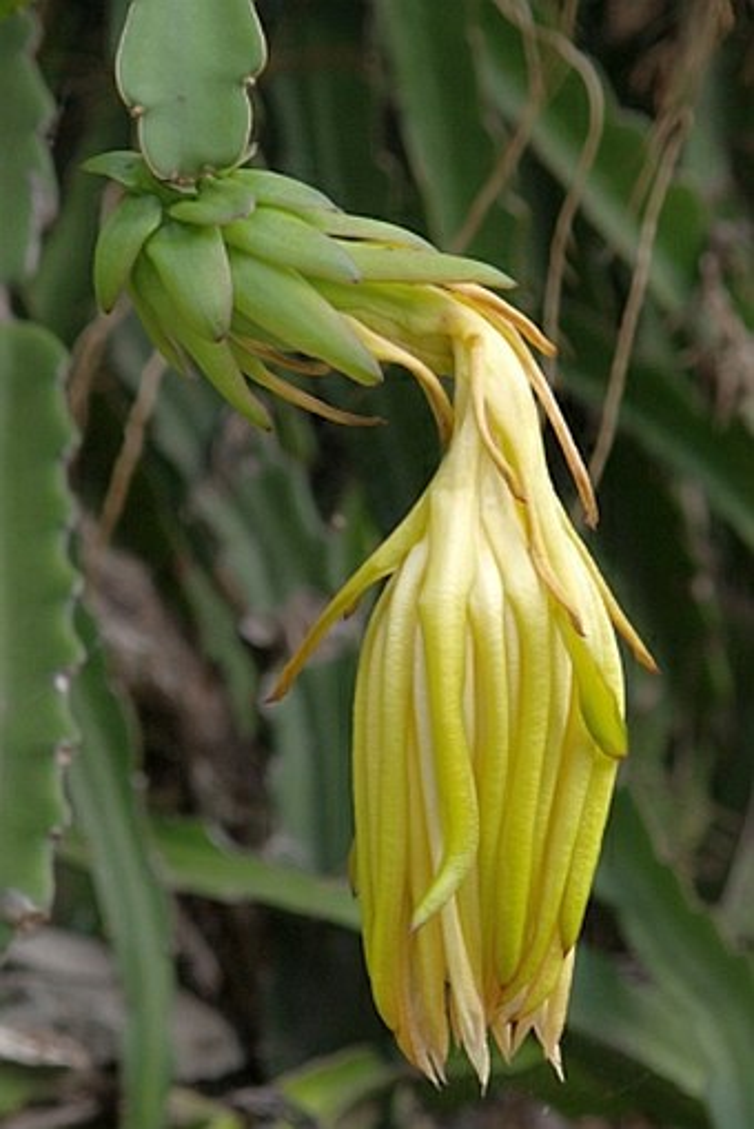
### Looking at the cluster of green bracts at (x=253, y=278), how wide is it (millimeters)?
52 millimeters

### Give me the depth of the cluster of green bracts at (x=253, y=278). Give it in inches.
27.8 inches

